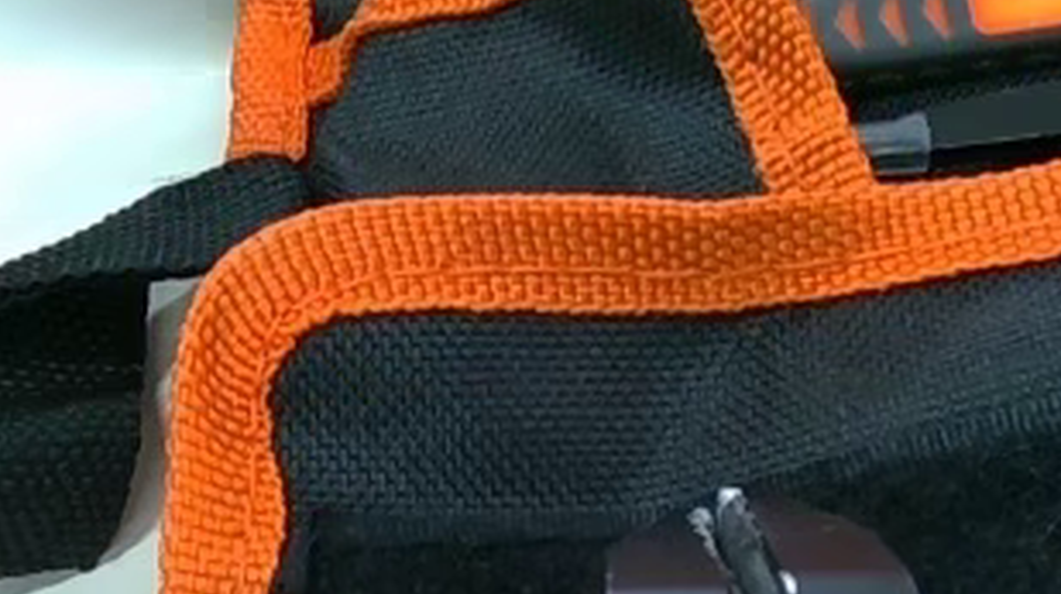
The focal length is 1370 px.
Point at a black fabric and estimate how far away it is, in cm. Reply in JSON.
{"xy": [595, 73], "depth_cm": 13.7}
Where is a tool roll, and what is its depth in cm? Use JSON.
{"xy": [1052, 108], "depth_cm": 13.1}
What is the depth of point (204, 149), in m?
0.147
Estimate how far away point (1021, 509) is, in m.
0.100
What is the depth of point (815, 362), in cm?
11.4
